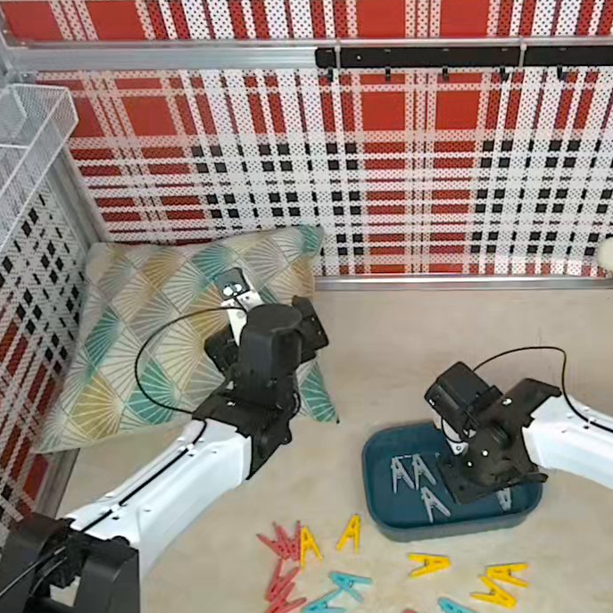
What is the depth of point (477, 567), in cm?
89.1
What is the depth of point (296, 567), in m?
0.894
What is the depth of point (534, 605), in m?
0.863
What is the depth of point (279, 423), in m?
0.663
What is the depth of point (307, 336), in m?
0.692
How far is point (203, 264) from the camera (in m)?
1.033
